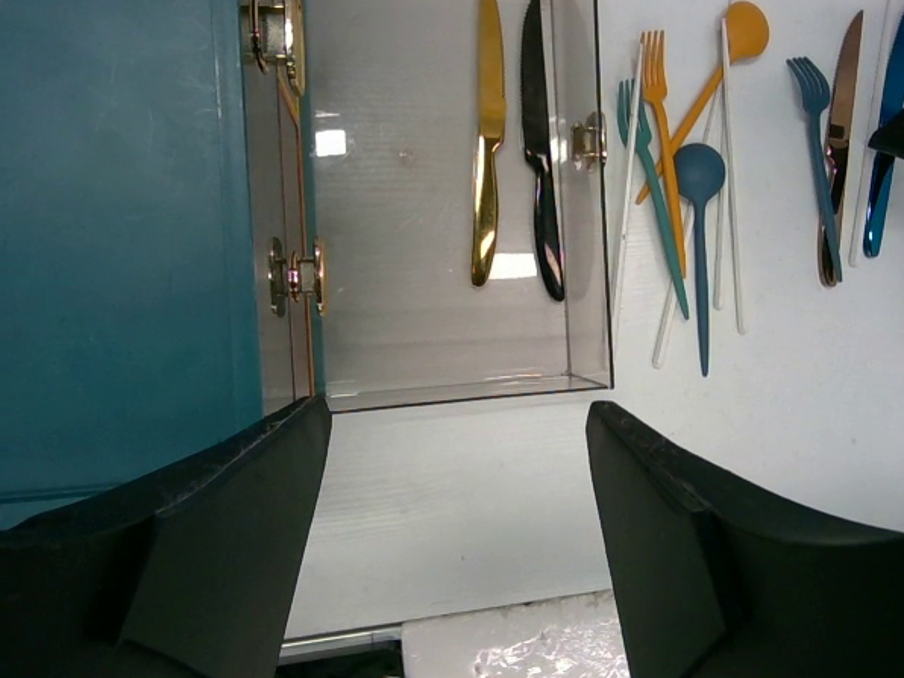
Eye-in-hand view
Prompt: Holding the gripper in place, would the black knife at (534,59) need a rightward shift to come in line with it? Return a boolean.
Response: False

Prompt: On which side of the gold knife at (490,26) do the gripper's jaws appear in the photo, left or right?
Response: Left.

